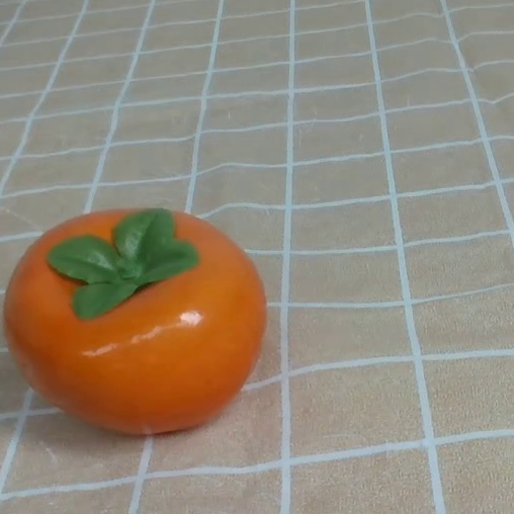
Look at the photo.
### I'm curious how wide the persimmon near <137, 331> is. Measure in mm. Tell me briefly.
The estimated width of the persimmon near <137, 331> is 83 millimetres.

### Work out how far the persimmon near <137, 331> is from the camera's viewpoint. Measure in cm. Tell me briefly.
The depth of the persimmon near <137, 331> is 28.1 centimetres.

